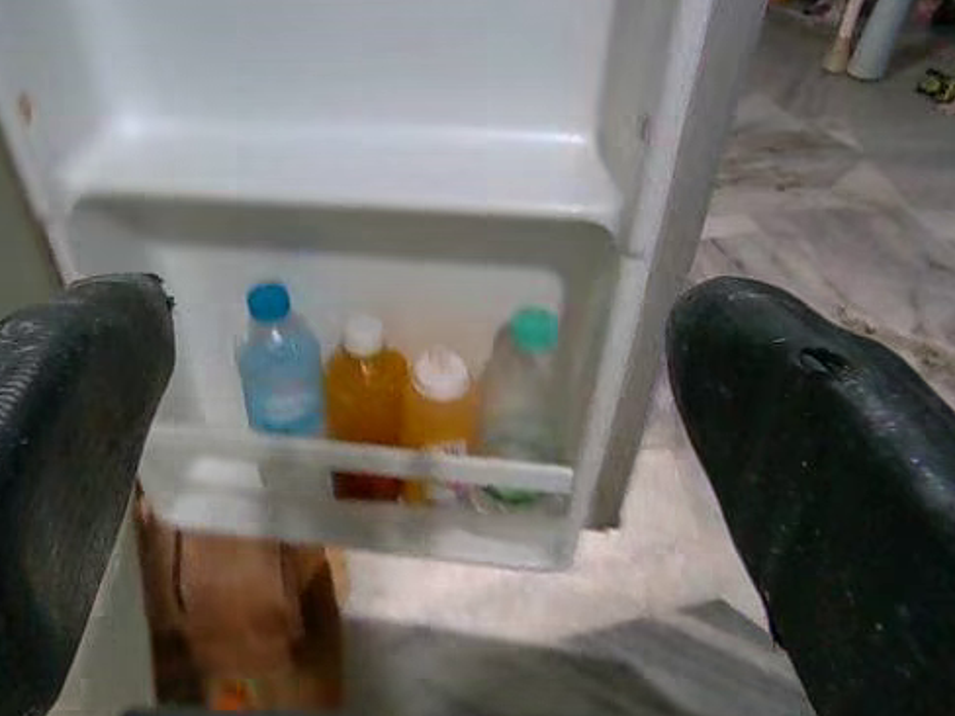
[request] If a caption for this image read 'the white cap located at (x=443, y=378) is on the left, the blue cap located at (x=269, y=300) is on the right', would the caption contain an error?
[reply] Yes
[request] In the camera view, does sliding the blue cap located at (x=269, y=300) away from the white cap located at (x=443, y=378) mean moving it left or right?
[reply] Left
